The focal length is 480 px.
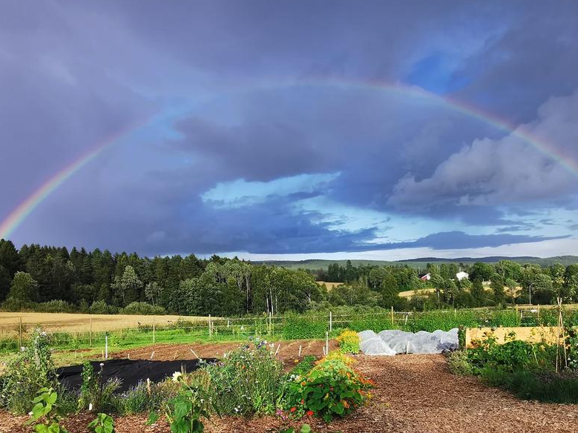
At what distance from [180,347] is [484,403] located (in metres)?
15.0

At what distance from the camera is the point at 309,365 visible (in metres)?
8.21

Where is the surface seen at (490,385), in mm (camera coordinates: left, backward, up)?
(-3550, -8312, -2991)

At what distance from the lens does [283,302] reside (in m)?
62.5

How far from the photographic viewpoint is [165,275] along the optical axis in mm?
71265

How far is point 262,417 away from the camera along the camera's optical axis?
19.7ft

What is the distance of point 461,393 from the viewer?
768 cm

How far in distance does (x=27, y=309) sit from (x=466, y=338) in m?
58.3

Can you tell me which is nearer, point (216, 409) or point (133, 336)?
point (216, 409)

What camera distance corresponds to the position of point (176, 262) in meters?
73.5

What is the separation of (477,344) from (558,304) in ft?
6.04

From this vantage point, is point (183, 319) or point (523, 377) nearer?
point (523, 377)

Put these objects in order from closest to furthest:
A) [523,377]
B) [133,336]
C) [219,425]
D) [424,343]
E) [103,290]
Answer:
[219,425] < [523,377] < [424,343] < [133,336] < [103,290]

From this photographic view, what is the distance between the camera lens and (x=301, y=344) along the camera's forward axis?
17797 millimetres

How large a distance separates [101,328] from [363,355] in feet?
82.4

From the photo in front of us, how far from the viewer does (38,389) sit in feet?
22.3

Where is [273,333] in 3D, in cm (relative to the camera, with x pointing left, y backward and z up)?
(80, -2576, -626)

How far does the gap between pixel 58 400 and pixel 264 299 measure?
57728 mm

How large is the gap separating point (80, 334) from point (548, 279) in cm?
5295

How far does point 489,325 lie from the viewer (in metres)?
19.2

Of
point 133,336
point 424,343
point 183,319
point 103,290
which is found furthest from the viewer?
point 103,290

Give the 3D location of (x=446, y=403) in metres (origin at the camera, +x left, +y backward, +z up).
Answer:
(-2.29, -6.89, -2.73)

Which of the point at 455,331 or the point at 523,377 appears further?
the point at 455,331
